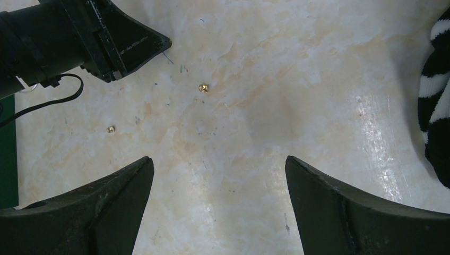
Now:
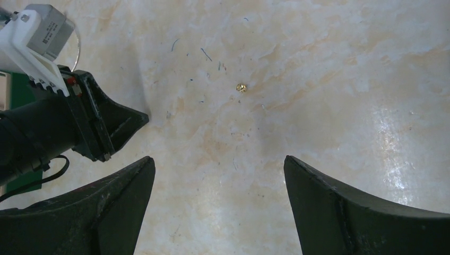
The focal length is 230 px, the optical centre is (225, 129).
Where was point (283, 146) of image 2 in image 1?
[248, 141]
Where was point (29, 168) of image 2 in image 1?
moved
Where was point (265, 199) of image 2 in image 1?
[236, 194]
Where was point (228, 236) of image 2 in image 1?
[206, 233]
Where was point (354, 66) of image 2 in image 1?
[305, 59]
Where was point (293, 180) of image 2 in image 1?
on the gripper
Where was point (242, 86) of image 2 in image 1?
[204, 87]
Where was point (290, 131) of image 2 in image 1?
[252, 126]
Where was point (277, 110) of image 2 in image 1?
[239, 107]
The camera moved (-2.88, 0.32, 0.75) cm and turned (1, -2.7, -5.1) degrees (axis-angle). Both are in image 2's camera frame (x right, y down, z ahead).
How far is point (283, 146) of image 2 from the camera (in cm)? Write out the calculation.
Same point in image 1: (248, 141)
Lens distortion: small
Without the rotation = (248, 141) rotated by (-1, 2.7, 5.1) degrees = (258, 148)
Parallax in x = 258 − 283 = -25 px
Pixels from centre = 258 − 225 = 33 px
Depth = (focal length × move right − pixels from centre × move ahead) ÷ parallax = (230 × (-2.88) − 33 × 0.75) ÷ (-25) = (-662.4 − 24.75) ÷ (-25) = -687.15 ÷ (-25) = 27.5 cm
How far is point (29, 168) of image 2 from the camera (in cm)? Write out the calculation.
Same point in image 1: it moved, so can't triangulate
Depth by eye ≈ 20.8 cm
